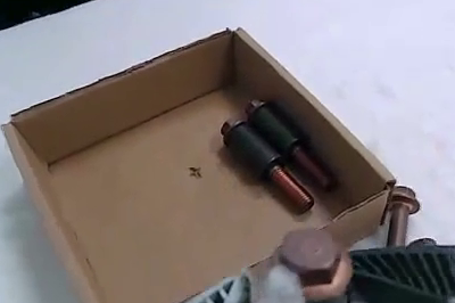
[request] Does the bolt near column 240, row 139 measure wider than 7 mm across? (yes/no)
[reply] yes
